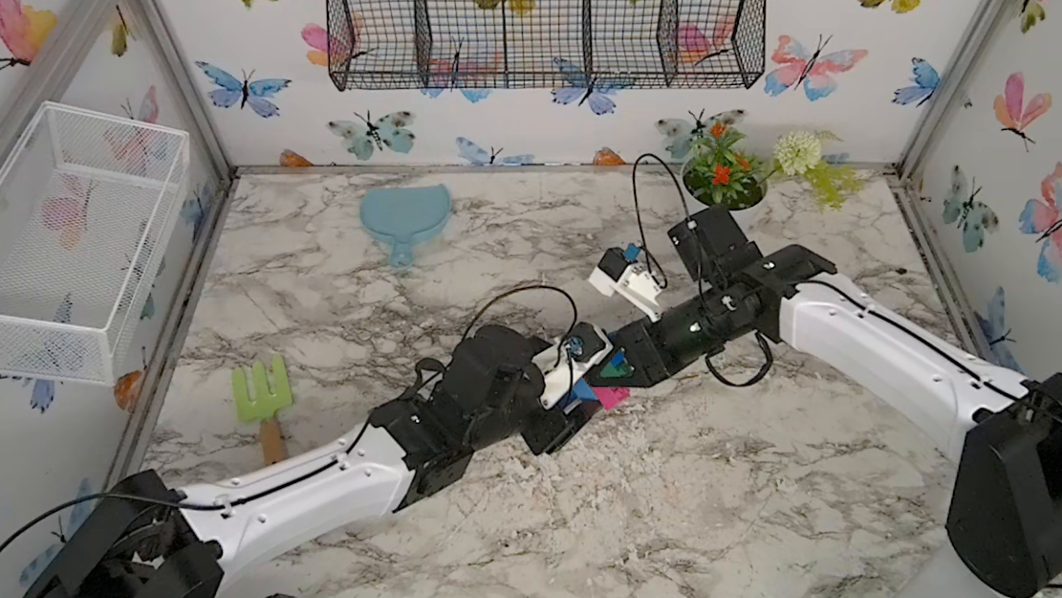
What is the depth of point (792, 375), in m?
0.99
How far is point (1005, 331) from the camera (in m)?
1.03
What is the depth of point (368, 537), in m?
0.85
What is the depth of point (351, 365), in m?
1.00
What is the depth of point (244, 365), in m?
1.00
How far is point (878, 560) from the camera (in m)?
0.83
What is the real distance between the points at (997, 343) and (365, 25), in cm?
101.7
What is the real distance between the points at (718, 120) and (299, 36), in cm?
67.9
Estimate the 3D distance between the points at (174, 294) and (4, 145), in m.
0.47
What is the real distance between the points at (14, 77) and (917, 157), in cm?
129.7
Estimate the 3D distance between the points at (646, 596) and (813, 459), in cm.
27.9
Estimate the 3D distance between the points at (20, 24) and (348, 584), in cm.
73.2
